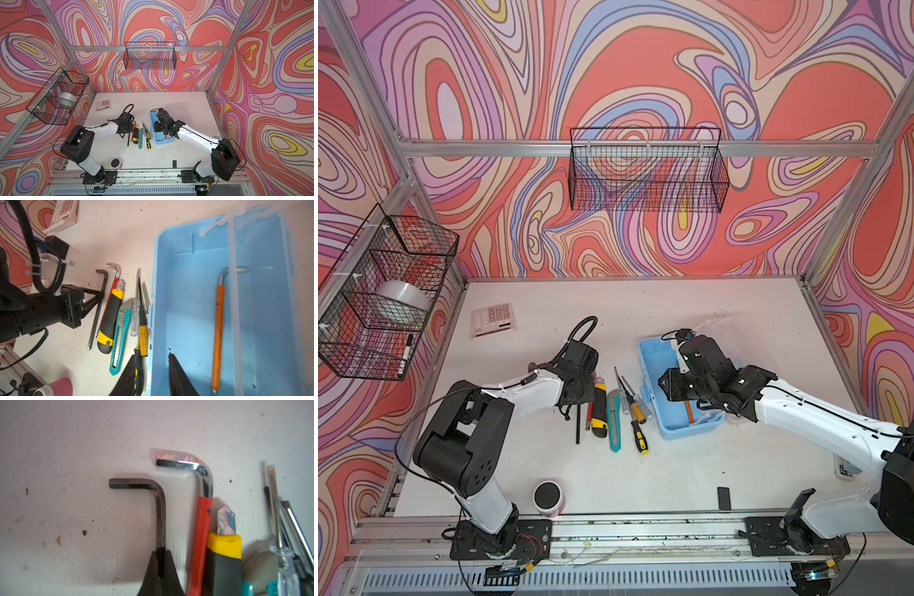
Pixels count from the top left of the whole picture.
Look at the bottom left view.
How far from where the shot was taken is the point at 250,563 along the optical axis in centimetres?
10.0

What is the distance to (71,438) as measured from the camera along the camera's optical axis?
0.294ft

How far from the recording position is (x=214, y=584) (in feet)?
0.288

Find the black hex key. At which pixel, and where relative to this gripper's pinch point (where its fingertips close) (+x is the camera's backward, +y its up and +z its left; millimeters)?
[160,510], offset (-1, 39, -3)

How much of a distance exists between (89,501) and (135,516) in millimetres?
41

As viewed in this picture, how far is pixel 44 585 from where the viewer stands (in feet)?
0.311

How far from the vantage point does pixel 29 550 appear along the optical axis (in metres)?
0.092

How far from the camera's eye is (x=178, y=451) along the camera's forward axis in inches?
3.76

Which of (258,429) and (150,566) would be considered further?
(258,429)

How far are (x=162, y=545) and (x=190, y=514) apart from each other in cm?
3.6

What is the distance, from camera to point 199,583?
93 millimetres

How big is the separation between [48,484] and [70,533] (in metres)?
0.042

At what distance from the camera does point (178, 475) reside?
9.7 cm

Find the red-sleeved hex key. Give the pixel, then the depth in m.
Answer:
(202,526), 0.092 m

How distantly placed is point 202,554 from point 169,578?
0.133 feet

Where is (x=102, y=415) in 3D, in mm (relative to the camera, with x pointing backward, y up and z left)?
(-90, 63, 45)

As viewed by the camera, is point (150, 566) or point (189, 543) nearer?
point (150, 566)

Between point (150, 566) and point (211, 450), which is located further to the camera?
point (211, 450)

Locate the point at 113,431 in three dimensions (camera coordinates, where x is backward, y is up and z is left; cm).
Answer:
(-9.1, 5.1, 3.8)
